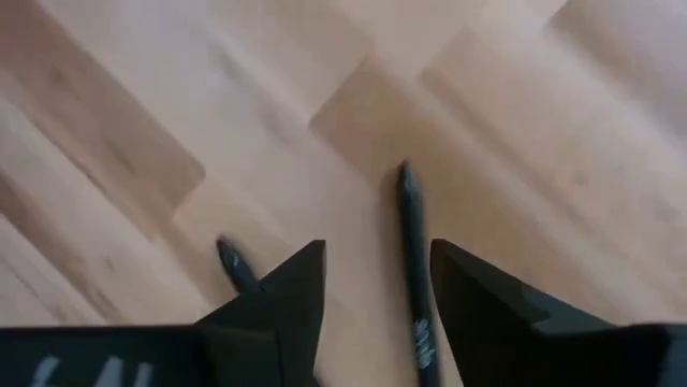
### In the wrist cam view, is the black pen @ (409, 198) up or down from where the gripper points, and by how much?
0.4 cm up

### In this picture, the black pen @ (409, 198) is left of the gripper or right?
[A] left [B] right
[B]

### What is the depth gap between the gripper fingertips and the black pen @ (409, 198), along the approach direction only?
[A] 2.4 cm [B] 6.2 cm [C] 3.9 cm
[C]

